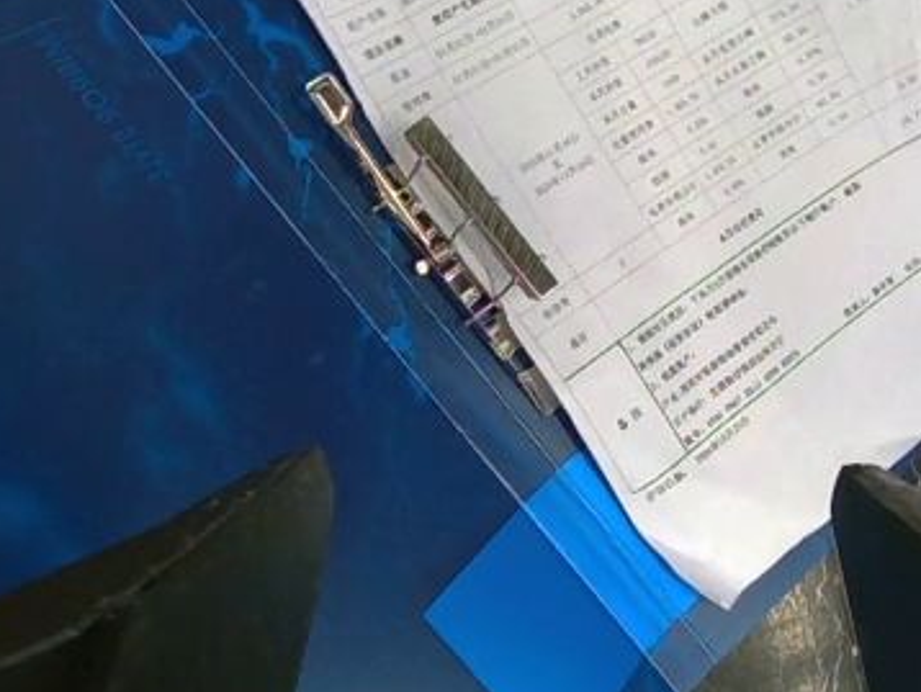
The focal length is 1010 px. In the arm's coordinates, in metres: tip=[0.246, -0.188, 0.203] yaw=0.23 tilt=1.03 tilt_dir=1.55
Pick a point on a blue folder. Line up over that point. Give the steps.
Blue folder: at (91, 276)
Spot straight below the gripper: (372, 477)
Error right in the picture ≈ -0.086 m
Error up in the picture ≈ 0.059 m
Picture right, in the arm's axes = (cos(yaw), sin(yaw)) = (cos(0.23), sin(0.23)) = (0.974, 0.228)
Picture up, in the arm's axes = (-sin(yaw), cos(yaw)) = (-0.228, 0.974)
Move = error right · picture right + error up · picture up = -0.086 · (0.974, 0.228) + 0.059 · (-0.228, 0.974) = (-0.097, 0.038) m
Goal = tip + move = (0.246, -0.188) + (-0.097, 0.038) = (0.149, -0.150) m
Distance to move = √((-0.097)² + 0.038²) = 0.104 m
Lined up before the move (within 0.02 m)? 0.104 ≥ 0.02, so no
